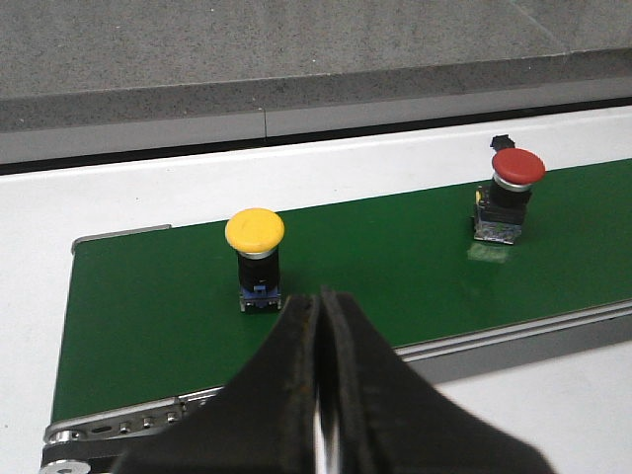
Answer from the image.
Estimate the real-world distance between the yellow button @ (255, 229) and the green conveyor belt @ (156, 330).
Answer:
Roughly 11.0 centimeters.
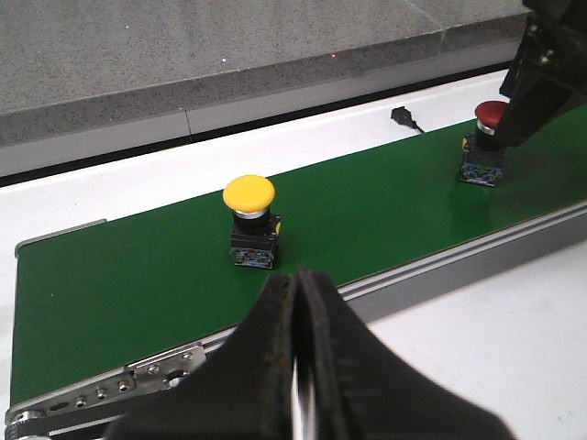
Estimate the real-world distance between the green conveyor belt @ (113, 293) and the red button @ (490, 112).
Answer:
Roughly 34.4 centimeters.
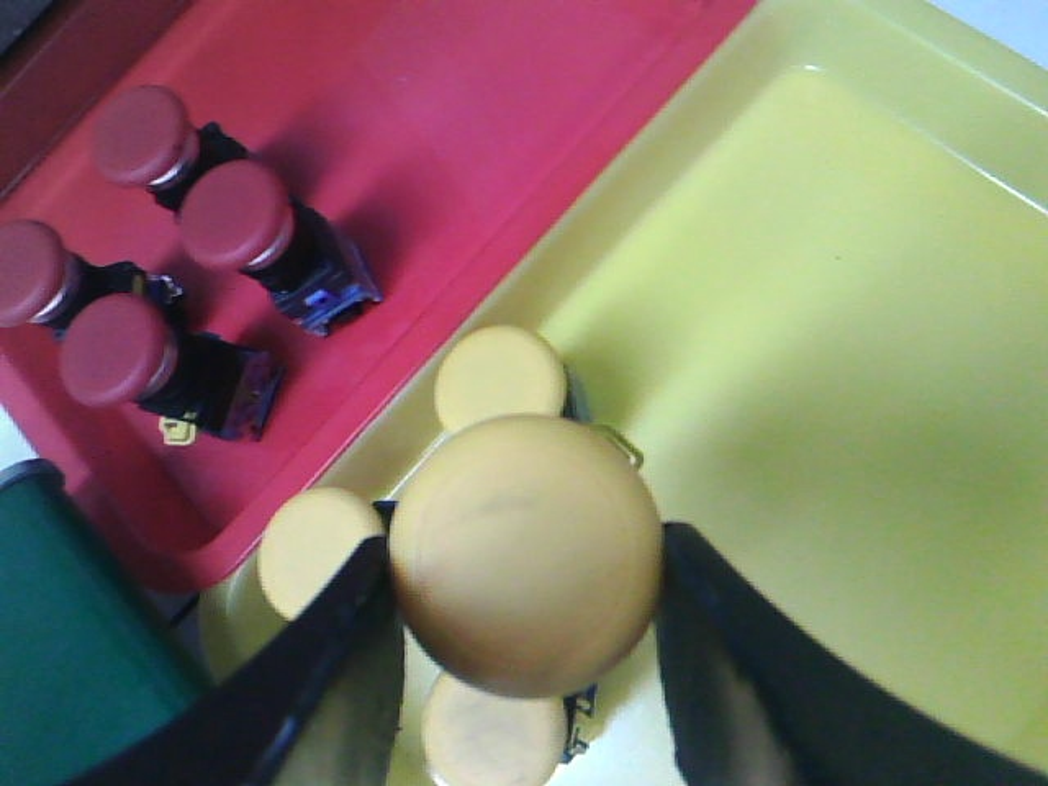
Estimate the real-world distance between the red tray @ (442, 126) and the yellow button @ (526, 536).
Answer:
Roughly 27.1 centimeters.
